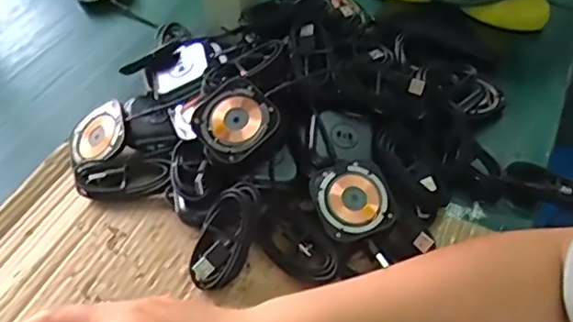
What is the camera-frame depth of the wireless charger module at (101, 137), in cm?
51.3
